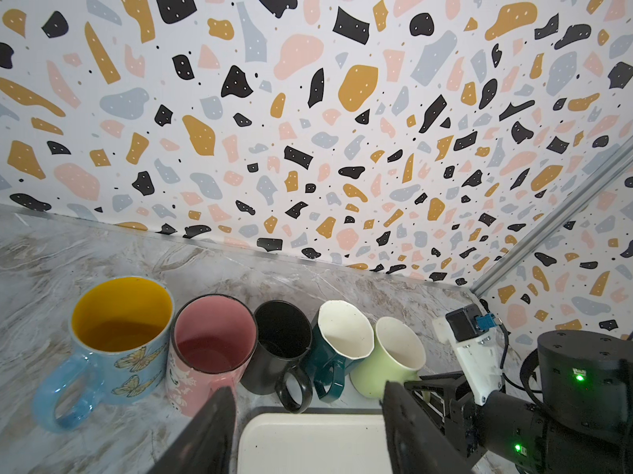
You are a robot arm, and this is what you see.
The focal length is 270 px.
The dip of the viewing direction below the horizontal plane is 34 degrees.
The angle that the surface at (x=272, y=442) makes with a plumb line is 89 degrees.
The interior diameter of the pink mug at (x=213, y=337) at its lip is 8.2 centimetres.
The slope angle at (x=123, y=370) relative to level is 89 degrees.
